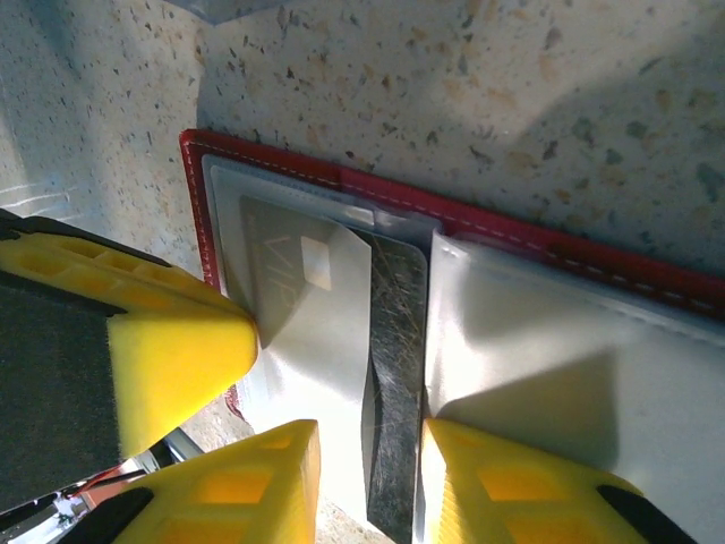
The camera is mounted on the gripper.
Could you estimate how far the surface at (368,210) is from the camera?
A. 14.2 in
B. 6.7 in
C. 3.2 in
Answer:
C
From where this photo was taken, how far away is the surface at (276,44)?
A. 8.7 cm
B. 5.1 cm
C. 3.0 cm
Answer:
A
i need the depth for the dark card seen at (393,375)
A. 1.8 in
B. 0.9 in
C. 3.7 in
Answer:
C
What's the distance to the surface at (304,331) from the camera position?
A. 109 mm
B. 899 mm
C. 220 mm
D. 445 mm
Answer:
A
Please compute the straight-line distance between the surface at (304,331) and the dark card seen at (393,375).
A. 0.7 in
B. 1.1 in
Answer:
B
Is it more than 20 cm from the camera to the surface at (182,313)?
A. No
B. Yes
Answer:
A
